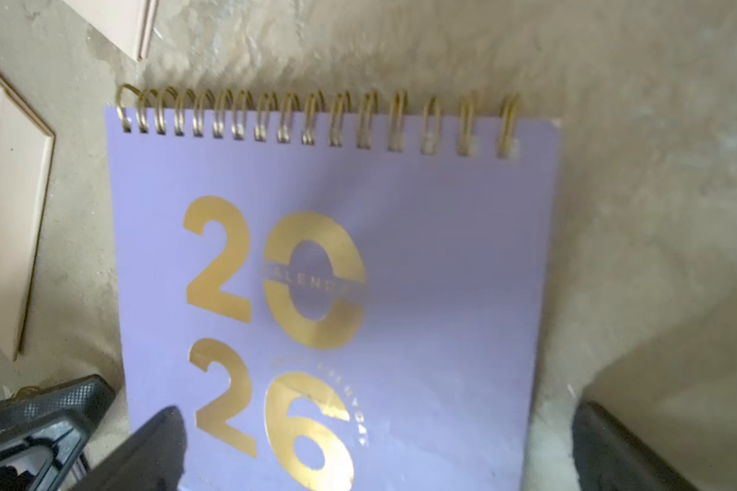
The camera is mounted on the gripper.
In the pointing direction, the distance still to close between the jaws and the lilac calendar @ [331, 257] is 3.4cm.
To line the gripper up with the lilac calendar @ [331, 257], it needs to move 1.4cm to the left.
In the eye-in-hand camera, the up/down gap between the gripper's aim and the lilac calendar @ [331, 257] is 2.3cm up.
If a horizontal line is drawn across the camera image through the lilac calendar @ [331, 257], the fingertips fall below it.
